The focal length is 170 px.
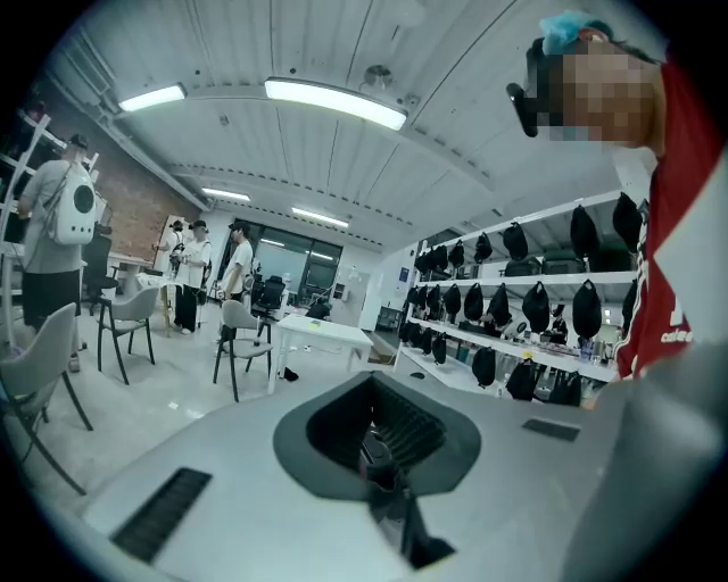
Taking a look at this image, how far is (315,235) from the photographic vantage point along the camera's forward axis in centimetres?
464.6

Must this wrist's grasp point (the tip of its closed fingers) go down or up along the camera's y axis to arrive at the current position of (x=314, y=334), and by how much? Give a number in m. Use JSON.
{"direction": "down", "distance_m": 0.316}

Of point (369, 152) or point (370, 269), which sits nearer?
point (369, 152)

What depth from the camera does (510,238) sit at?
903mm

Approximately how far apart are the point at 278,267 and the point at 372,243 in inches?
108.92

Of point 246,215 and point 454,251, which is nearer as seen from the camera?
point 454,251

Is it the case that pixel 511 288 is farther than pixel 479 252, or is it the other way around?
pixel 479 252

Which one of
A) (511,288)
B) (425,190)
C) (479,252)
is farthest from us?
(425,190)

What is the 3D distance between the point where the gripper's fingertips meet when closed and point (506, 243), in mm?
1280

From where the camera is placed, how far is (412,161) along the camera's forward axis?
1858mm

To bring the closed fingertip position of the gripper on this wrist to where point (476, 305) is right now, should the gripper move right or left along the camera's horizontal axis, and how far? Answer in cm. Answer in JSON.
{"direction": "right", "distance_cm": 76.0}

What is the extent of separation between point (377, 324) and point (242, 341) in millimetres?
3813

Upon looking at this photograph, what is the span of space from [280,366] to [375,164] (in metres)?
2.858

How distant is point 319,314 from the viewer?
3669 mm

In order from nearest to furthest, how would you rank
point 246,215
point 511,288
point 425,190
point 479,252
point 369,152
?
point 511,288
point 479,252
point 369,152
point 425,190
point 246,215

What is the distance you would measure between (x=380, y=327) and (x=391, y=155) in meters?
4.151

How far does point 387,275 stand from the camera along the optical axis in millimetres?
4682

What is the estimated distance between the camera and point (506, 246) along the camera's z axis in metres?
0.943

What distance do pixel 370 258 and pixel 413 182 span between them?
272.6 cm

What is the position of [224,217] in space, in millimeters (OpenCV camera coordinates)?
(-4117, -2058, 3899)

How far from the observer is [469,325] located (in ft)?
5.515

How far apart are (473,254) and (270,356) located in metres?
2.332

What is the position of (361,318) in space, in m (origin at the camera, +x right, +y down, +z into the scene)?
(-0.179, 0.834, 4.713)

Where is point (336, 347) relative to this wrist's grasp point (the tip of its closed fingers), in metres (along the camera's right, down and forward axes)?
(-0.650, 1.141, 3.260)

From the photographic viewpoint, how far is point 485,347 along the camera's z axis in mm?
960

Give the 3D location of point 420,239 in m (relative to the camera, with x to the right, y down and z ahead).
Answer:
(1.144, -1.082, 3.568)

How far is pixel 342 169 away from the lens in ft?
7.516
